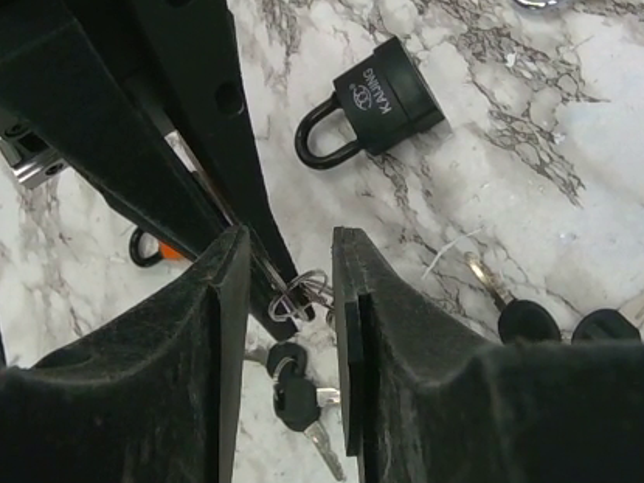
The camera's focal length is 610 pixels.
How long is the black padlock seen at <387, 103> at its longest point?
8.8 cm

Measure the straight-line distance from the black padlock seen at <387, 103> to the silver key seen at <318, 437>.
18.3 cm

